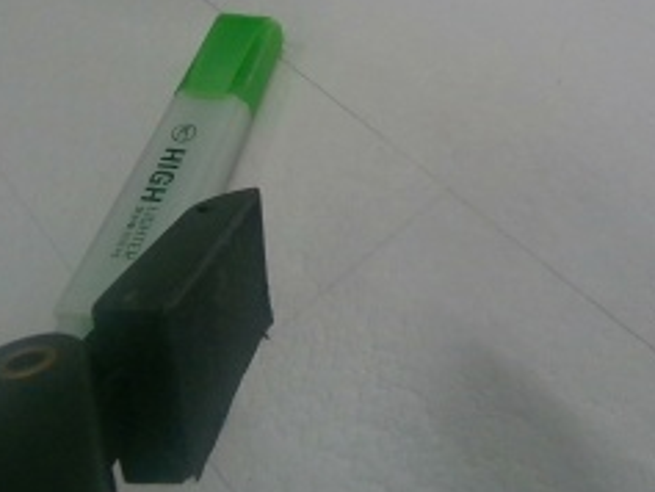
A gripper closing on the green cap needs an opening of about 1 in.
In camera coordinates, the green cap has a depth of 7 in.
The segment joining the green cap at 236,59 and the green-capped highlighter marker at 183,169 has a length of 2 in.
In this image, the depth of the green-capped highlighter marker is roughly 6 in.
